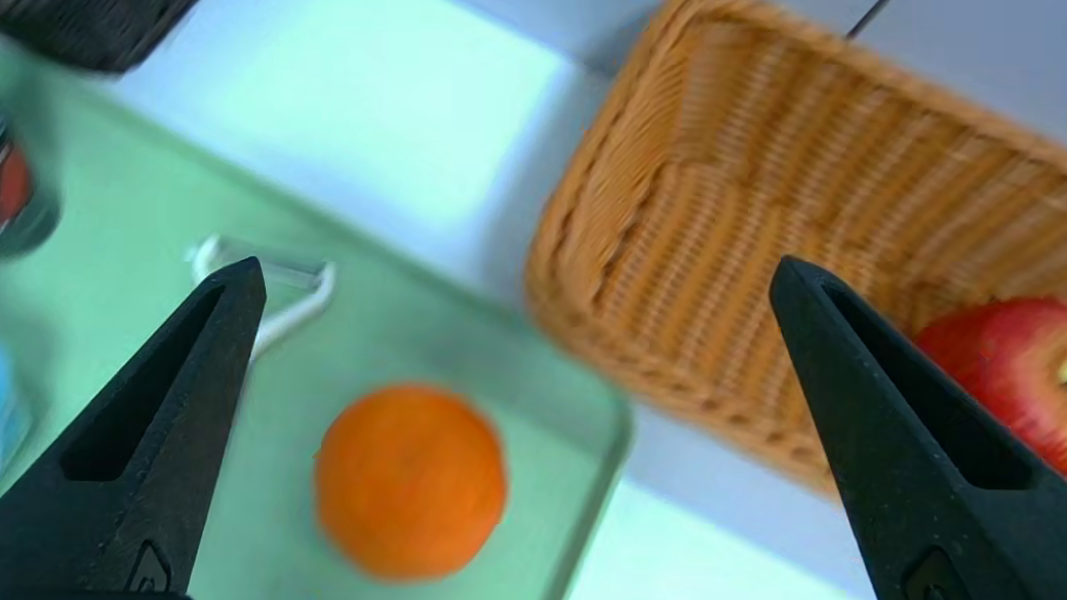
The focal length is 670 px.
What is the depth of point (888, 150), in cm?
31.6
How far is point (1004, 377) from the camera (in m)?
0.257
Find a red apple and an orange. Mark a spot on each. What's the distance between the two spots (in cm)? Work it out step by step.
Red apple: at (1028, 384), depth ≈ 25.4 cm
Orange: at (409, 481), depth ≈ 22.1 cm
Offset in the image plane ≈ 23.8 cm
Depth offset = 25.4 - 22.1 = 3.3 cm
Straight-line distance = √(offset in the image plane² + depth offset²) = √(23.8² + 3.3²) = 24.0 cm
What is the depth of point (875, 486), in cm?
8.7
